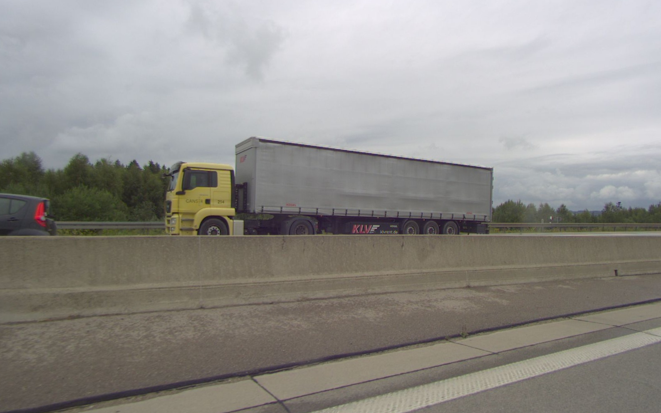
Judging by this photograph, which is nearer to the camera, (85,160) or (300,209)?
(300,209)

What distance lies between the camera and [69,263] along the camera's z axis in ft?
16.4

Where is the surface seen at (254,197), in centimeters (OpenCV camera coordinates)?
(-298, -32, 1608)

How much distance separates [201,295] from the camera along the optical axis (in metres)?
5.55

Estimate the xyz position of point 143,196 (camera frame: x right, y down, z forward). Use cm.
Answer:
(-2346, -122, 5129)

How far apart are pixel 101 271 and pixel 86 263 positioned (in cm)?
20

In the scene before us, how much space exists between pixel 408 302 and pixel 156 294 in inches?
144

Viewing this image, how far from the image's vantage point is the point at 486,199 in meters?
22.5

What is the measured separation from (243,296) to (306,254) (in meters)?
1.18

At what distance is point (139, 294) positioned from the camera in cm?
525

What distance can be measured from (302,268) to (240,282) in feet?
3.25

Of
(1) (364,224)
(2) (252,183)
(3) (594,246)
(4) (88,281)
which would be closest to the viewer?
(4) (88,281)

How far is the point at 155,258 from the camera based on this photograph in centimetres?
544

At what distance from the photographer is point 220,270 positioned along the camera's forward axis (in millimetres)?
5785

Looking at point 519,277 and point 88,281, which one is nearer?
point 88,281

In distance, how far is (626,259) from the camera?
10623mm

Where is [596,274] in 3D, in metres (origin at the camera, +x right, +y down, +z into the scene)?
(6.32, 1.55, 9.74)

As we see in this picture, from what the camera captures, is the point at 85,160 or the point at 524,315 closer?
the point at 524,315

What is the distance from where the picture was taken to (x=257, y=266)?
6043mm

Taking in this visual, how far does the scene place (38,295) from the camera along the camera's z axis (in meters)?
4.76

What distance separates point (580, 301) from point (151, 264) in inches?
270

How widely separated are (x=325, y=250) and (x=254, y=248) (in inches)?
46.6

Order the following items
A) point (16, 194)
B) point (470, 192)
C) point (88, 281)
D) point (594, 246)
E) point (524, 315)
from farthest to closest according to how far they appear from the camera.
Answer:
point (16, 194), point (470, 192), point (594, 246), point (524, 315), point (88, 281)
